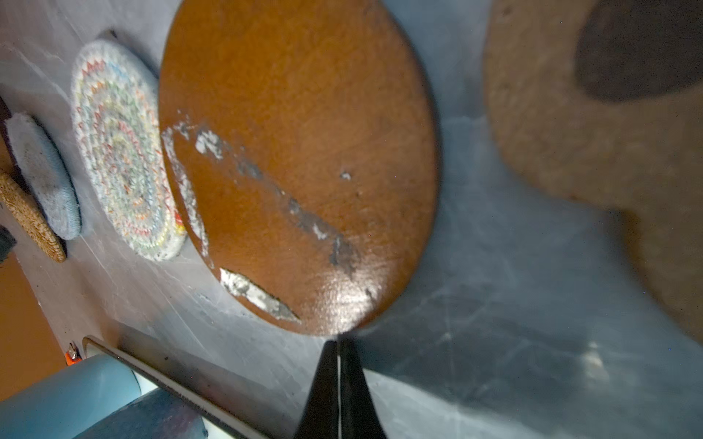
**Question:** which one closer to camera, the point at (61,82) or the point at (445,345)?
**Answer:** the point at (445,345)

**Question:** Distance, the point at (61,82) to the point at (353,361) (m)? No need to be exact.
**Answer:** 0.24 m

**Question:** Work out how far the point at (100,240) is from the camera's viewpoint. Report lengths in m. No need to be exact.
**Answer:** 0.21 m

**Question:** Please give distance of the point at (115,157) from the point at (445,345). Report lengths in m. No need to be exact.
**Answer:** 0.18 m

